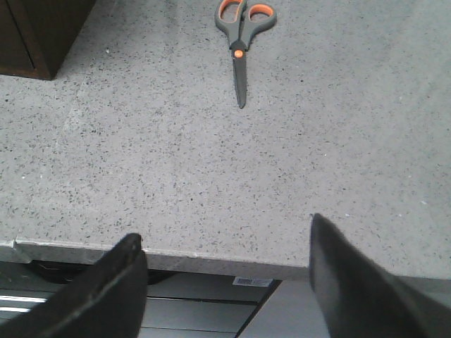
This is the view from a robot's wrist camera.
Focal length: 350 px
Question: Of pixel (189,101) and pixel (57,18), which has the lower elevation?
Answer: pixel (189,101)

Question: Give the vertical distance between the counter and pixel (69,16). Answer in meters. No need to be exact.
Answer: 0.03

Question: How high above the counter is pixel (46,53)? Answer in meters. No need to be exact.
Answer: 0.03

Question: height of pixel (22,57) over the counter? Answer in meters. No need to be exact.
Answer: 0.03

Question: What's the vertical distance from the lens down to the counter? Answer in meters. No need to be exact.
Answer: 0.26

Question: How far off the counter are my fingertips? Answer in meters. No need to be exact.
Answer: 0.15

